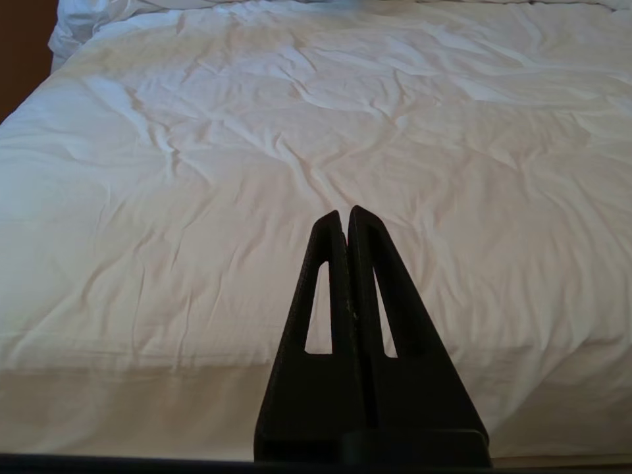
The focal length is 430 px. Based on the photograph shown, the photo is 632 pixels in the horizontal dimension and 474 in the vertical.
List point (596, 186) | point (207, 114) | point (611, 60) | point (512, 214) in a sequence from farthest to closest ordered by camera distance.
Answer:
1. point (611, 60)
2. point (207, 114)
3. point (596, 186)
4. point (512, 214)

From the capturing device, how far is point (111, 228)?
50.7 cm

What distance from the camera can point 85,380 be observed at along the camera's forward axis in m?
0.435

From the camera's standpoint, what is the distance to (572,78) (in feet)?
2.656

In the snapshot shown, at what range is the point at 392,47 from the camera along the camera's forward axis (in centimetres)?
93.4

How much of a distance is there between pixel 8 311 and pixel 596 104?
35.55 inches

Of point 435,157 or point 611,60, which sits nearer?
point 435,157

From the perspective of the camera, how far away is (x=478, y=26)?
1031 mm

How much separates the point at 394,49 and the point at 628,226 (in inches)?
24.07

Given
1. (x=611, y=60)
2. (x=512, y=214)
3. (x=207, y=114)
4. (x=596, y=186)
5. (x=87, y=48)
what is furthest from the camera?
(x=87, y=48)

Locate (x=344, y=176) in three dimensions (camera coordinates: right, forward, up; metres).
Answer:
(0.038, 0.579, 0.081)

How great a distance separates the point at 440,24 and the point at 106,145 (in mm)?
835

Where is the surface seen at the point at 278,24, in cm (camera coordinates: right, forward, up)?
(-9.4, 104.9, 52.3)

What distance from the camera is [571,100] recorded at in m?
0.742

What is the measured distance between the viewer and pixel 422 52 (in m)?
0.908

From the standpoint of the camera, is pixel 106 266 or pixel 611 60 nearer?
pixel 106 266

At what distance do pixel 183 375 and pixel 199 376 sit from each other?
0.016m

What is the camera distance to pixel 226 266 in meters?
0.468

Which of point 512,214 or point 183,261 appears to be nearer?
point 183,261

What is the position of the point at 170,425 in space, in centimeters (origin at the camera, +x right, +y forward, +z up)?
(-17.0, 48.7, -21.9)

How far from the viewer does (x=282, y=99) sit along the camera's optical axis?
0.755 meters

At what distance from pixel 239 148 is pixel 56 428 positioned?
0.429 metres

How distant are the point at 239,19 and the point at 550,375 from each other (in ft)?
3.398
